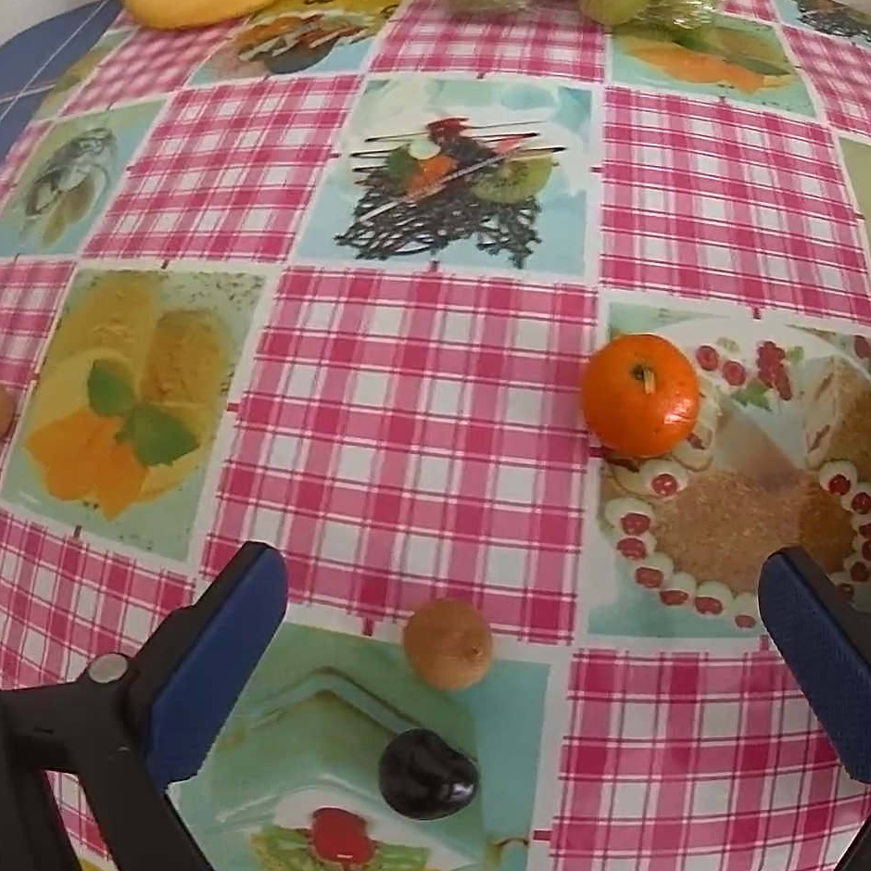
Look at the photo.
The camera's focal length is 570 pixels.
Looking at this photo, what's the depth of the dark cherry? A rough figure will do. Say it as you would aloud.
Twelve centimetres.
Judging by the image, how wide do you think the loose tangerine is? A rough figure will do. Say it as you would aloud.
Four centimetres.
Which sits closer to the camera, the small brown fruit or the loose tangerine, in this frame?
The small brown fruit.
